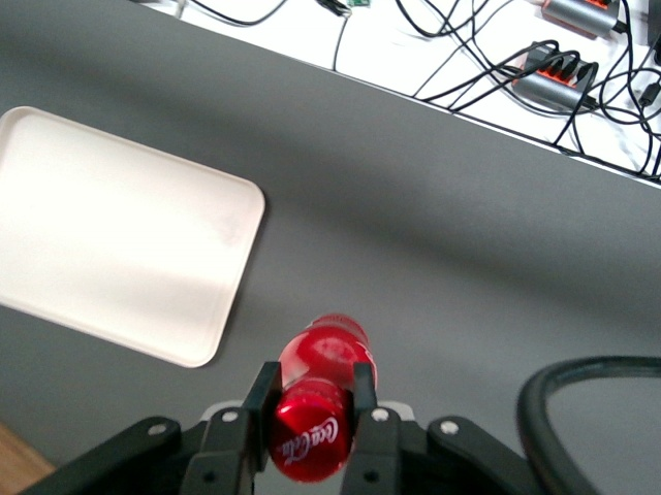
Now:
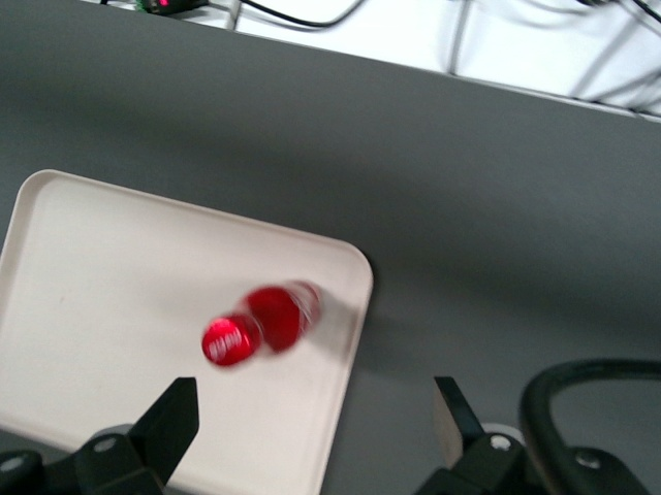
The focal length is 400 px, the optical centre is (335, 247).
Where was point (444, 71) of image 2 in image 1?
[329, 68]
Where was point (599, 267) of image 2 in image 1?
[416, 213]
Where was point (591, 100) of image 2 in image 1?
[424, 100]
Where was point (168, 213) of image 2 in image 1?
[120, 149]
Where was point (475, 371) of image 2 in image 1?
[329, 277]
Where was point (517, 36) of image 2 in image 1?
[382, 49]
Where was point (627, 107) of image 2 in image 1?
[446, 107]
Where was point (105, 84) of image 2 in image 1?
[76, 45]
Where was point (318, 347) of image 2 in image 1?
[223, 253]
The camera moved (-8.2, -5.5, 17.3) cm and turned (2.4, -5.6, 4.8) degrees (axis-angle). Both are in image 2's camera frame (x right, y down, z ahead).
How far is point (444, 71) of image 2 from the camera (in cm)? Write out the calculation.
In image 1: (329, 68)
Lens distortion: small
With the camera's turn undone = (329, 68) rotated by (-2.4, 5.6, -4.8) degrees = (354, 87)
Parallax in x = 354 - 444 = -90 px
Pixels from centre = 354 - 335 = 19 px
Depth = (focal length * move right - pixels from centre * move ahead) / parallax = (400 * (-8.2) - 19 * 17.3) / (-90) = (-3280 - 328.7) / (-90) = -3608.7 / (-90) = 40.1 cm
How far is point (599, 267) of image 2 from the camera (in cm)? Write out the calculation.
In image 1: (416, 213)
Lens distortion: small
With the camera's turn undone = (416, 213) rotated by (-2.4, 5.6, -4.8) degrees = (455, 221)
Parallax in x = 455 - 599 = -144 px
Pixels from centre = 455 - 335 = 120 px
Depth = (focal length * move right - pixels from centre * move ahead) / parallax = (400 * (-8.2) - 120 * 17.3) / (-144) = (-3280 - 2076) / (-144) = -5356 / (-144) = 37.2 cm
